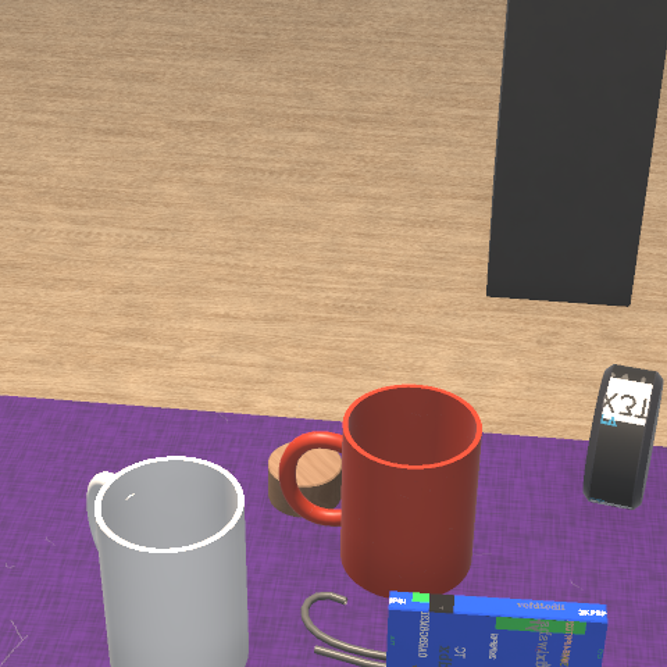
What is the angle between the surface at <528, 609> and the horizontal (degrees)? 1 degree
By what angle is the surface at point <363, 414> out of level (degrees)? 90 degrees
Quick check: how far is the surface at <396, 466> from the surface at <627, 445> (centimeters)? 15 cm
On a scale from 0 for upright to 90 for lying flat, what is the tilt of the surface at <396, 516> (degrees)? 0 degrees
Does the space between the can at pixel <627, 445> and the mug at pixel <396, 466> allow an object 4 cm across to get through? yes
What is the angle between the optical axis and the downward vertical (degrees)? 56 degrees
